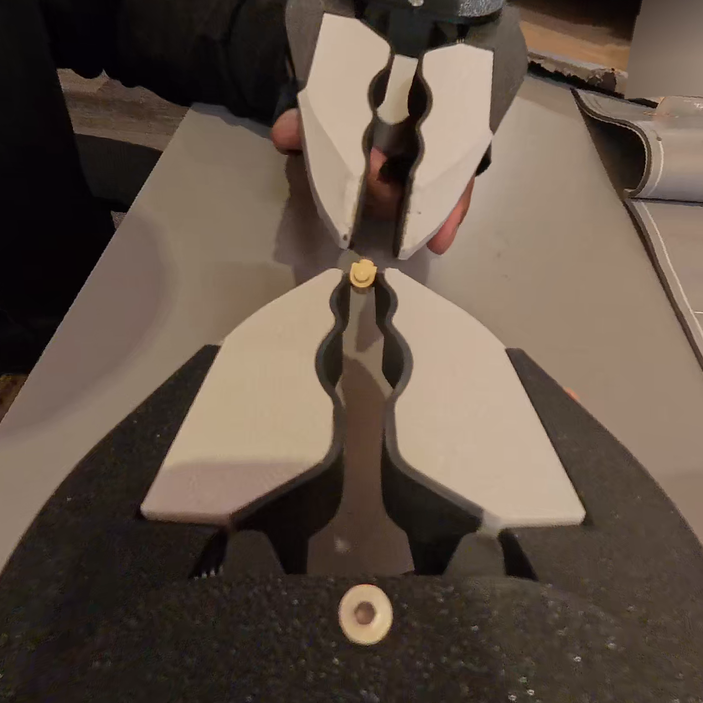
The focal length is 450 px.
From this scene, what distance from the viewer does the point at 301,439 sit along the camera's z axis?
0.08 m

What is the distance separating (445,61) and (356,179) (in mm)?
66

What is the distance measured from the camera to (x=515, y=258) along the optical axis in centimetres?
25.7

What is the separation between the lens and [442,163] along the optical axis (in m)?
0.14

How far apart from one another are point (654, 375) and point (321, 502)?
21.1 cm

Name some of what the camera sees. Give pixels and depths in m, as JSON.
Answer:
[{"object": "grey table", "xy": [551, 293], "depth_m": 0.244}]

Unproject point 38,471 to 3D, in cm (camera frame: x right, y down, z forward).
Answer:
(-12.4, 4.7, 18.7)

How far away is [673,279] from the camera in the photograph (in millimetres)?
247

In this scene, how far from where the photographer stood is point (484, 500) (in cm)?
6.8

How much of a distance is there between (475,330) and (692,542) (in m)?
0.05

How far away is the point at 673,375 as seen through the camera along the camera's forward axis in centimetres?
22.0

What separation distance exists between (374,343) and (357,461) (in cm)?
5.9

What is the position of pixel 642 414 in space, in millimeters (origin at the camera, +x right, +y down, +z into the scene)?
(136, 29, 208)

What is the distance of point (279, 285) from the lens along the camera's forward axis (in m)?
0.24

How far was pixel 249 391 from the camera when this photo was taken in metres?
0.09
